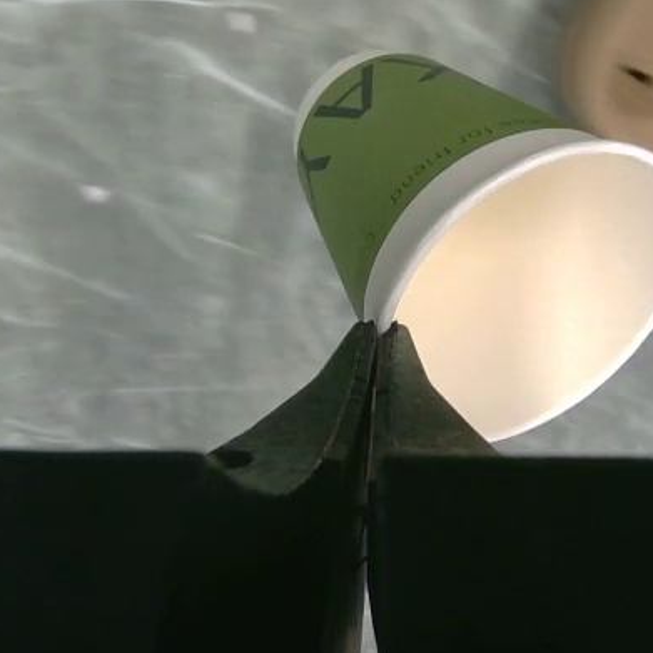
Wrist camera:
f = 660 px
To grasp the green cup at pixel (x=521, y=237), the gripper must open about 6 centimetres.
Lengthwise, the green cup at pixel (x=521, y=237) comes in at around 13 centimetres.
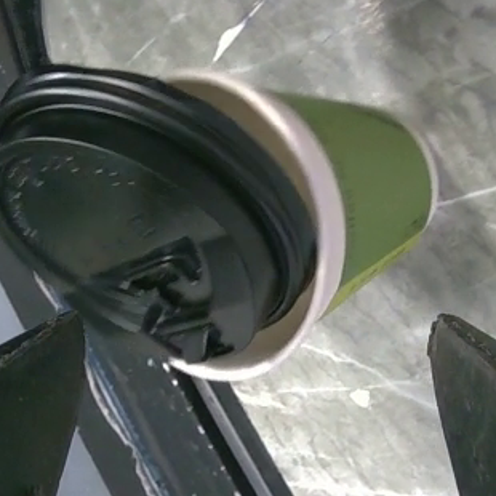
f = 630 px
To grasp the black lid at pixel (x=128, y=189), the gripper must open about 8 centimetres.
